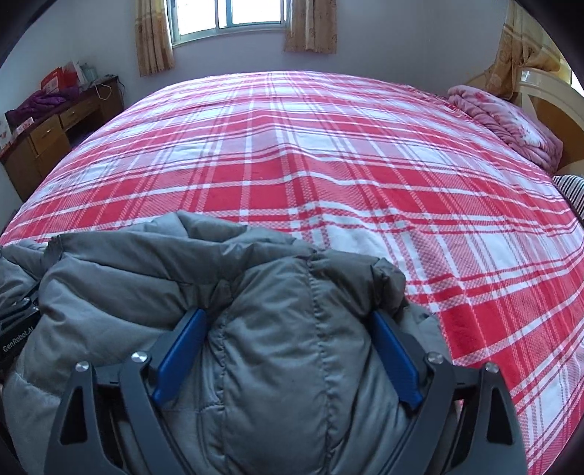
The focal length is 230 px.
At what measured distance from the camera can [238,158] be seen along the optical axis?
235mm

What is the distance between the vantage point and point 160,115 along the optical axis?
40.6 centimetres

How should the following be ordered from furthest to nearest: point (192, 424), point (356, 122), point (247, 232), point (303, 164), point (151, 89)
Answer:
point (151, 89) → point (356, 122) → point (303, 164) → point (247, 232) → point (192, 424)

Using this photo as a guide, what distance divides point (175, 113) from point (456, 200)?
0.527 m

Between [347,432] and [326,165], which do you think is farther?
[326,165]

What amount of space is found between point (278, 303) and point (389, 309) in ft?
0.185

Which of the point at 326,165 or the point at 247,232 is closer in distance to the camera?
the point at 247,232

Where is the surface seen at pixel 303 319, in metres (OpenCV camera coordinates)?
(0.005, 0.033, 0.088)

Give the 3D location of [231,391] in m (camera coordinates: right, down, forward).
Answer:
(-0.023, 0.060, 0.072)

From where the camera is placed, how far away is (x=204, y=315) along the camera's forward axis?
0.334ft

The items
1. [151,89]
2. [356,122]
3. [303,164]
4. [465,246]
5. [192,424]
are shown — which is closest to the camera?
[192,424]

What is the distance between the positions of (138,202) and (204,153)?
0.099m

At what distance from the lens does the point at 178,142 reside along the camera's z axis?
0.276 metres

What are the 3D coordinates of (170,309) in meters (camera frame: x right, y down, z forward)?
(-0.062, 0.036, 0.099)

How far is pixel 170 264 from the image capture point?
10.6 cm

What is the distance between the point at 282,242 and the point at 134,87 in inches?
92.20

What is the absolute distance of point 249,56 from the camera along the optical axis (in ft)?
4.507

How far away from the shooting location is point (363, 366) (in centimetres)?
8.3

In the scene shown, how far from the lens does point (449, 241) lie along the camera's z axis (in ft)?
0.521

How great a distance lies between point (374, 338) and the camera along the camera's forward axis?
0.094m

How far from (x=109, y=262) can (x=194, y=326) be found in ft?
0.226

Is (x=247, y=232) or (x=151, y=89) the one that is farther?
(x=151, y=89)
